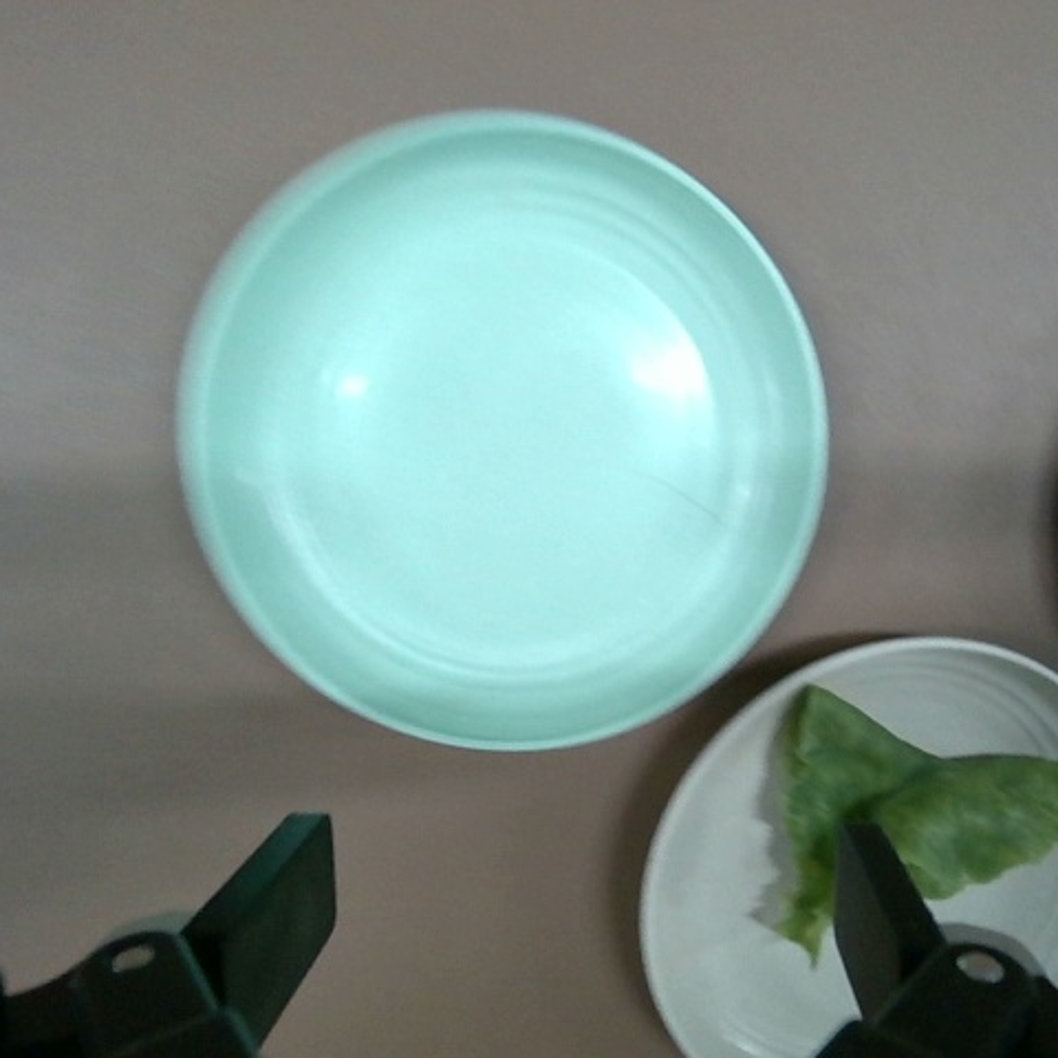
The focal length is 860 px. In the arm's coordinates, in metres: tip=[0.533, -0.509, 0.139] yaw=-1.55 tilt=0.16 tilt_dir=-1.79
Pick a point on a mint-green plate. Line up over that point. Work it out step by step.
Mint-green plate: pixel (503, 424)
Spot straight below the gripper: (551, 672)
Offset right in the image ~ -0.013 m
Offset up in the image ~ 0.085 m
Image right, in the arm's axes = (cos(yaw), sin(yaw)) = (cos(-1.55), sin(-1.55)) = (0.021, -1.000)
Image up, in the arm's axes = (-sin(yaw), cos(yaw)) = (1.000, 0.021)
Move = offset right * image right + offset up * image up = -0.013 * (0.021, -1.000) + 0.085 * (1.000, 0.021) = (0.085, 0.015) m
New position = tip + move = (0.533, -0.509) + (0.085, 0.015) = (0.618, -0.494) m
Distance to move = sqrt(0.085**2 + 0.015**2) = 0.086 m
Lined up already (within 0.02 m)? 0.086 >= 0.02, so no
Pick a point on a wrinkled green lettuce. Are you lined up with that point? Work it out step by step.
Wrinkled green lettuce: pixel (964, 821)
Spot straight below the gripper: (551, 672)
Offset right in the image ~ 0.139 m
Offset up in the image ~ -0.054 m
Image right, in the arm's axes = (cos(yaw), sin(yaw)) = (cos(-1.55), sin(-1.55)) = (0.021, -1.000)
Image up, in the arm's axes = (-sin(yaw), cos(yaw)) = (1.000, 0.021)
Move = offset right * image right + offset up * image up = 0.139 * (0.021, -1.000) + (-0.054) * (1.000, 0.021) = (-0.051, -0.140) m
New position = tip + move = (0.533, -0.509) + (-0.051, -0.140) = (0.482, -0.649) m
Distance to move = sqrt((-0.051)**2 + (-0.140)**2) = 0.149 m
Lined up (within 0.02 m)? 0.149 >= 0.02, so no
